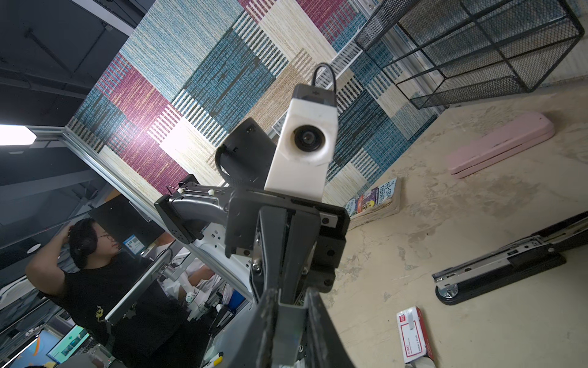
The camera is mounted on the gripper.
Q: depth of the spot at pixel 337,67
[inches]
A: Around 28.1 inches.
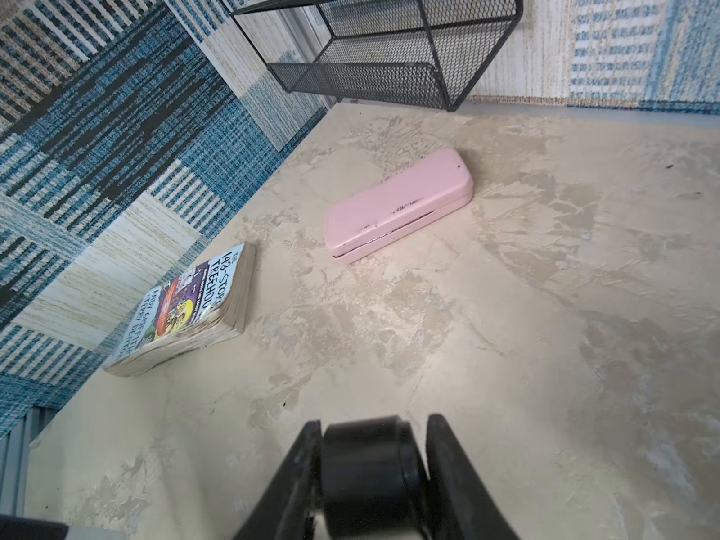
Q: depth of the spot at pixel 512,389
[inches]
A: Around 8.1 inches.
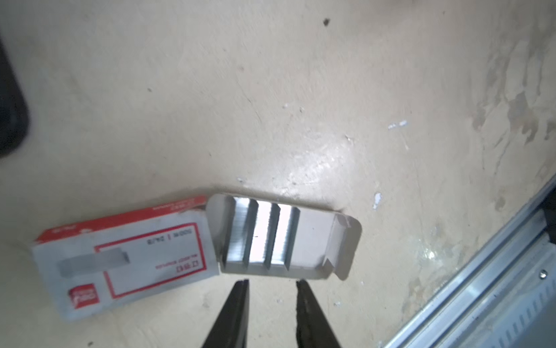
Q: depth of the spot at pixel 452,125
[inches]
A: Around 6.7 inches.
